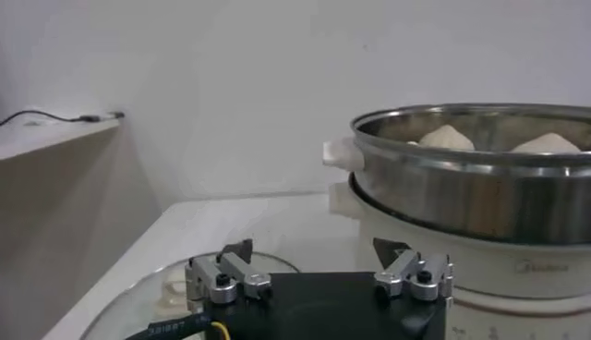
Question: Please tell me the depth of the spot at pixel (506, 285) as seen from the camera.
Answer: about 25.1 centimetres

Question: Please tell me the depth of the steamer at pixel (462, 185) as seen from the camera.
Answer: about 24.0 centimetres

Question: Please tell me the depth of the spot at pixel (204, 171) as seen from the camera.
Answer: about 74.0 centimetres

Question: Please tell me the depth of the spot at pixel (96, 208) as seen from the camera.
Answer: about 78.2 centimetres

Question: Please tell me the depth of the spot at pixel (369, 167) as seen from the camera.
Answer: about 31.8 centimetres

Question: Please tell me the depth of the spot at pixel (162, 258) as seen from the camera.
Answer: about 52.4 centimetres

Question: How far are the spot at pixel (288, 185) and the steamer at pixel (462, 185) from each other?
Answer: about 52.3 centimetres

